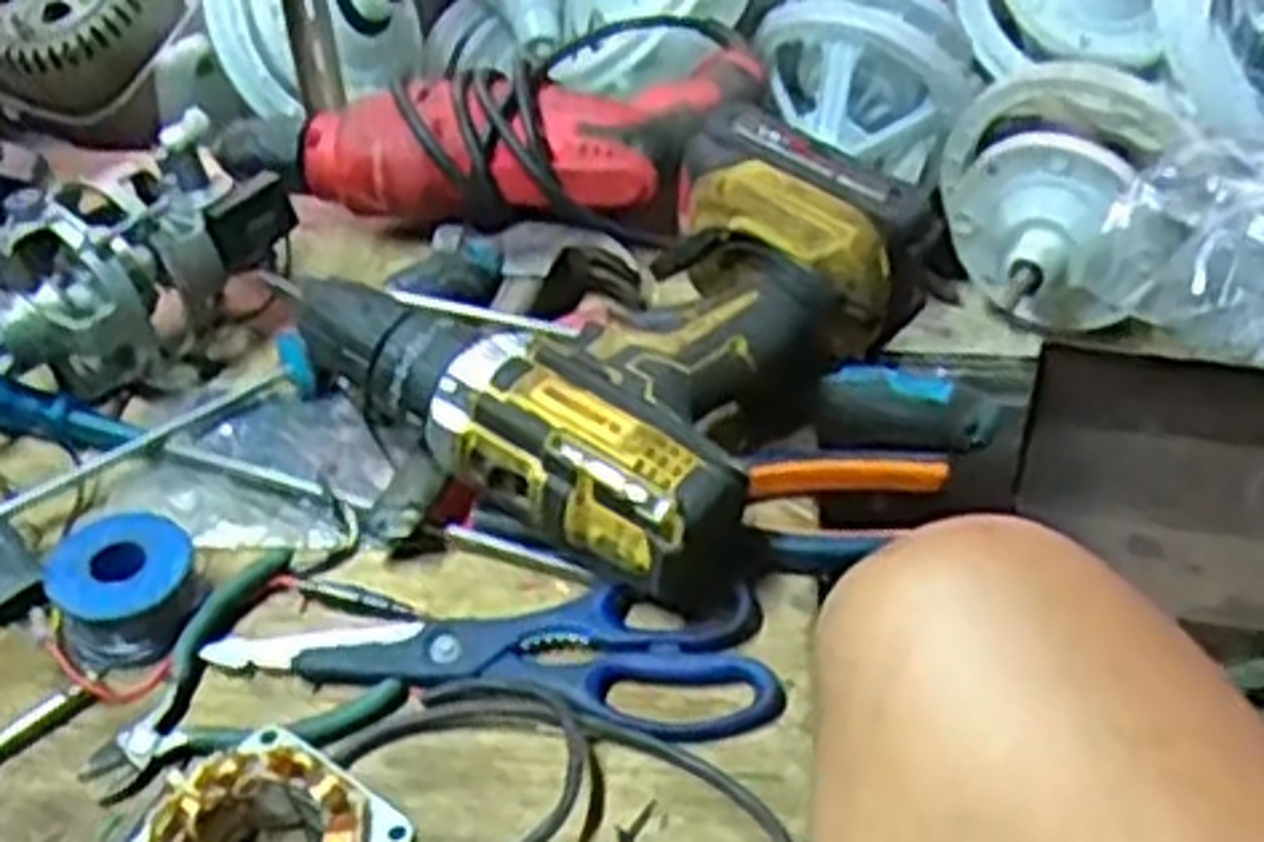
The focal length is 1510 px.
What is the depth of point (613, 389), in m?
0.590
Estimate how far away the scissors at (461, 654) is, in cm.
56.4
